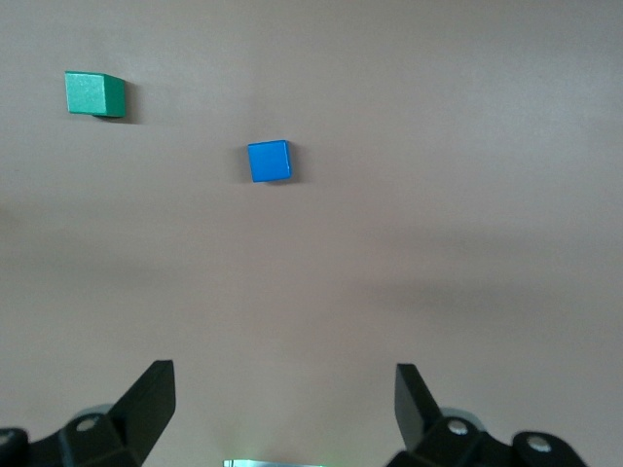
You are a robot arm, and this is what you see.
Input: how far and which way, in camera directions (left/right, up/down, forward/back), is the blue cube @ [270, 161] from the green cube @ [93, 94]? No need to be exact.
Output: 216 mm right, 78 mm down and 24 mm forward
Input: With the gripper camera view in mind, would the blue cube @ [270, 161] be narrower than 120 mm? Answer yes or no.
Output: yes
